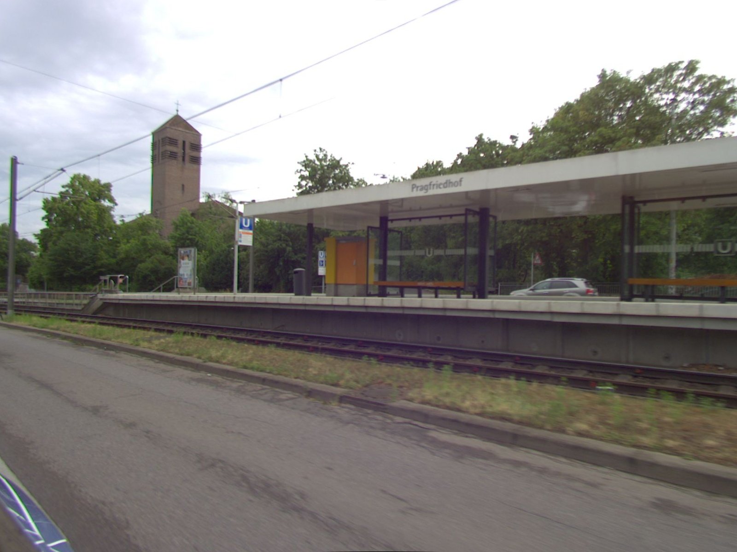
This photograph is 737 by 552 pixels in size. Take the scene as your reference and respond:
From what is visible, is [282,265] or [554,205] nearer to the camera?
[554,205]

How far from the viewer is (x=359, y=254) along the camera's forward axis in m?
15.3

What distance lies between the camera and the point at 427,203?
11844mm

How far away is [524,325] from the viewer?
380 inches

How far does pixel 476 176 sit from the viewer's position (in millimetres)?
10061

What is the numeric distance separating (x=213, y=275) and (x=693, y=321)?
50384mm

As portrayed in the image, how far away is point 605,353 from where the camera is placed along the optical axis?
8591mm

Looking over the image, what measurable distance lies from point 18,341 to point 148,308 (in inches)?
295

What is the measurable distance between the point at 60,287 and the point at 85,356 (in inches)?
2697

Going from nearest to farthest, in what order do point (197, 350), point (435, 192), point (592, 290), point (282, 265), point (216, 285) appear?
point (197, 350) → point (435, 192) → point (592, 290) → point (282, 265) → point (216, 285)

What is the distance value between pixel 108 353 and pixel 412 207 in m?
8.18

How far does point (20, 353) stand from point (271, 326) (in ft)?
21.6

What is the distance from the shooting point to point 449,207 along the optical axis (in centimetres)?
1236

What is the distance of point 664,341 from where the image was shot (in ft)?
26.0

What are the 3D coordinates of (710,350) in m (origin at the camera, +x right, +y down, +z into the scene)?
(5.72, 1.21, 7.51)

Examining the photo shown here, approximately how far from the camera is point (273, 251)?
1713 inches

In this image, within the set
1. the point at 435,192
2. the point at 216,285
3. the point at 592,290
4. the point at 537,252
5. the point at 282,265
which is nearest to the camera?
the point at 435,192

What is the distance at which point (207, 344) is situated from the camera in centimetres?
1032

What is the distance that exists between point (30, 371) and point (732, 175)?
12987 mm

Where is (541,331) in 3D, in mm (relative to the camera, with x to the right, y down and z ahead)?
(3581, 1125, 9363)

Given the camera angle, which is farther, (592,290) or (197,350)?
(592,290)

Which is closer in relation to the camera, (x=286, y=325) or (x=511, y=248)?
(x=286, y=325)

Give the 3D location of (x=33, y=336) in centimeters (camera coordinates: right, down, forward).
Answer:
(-1077, 189, 1519)
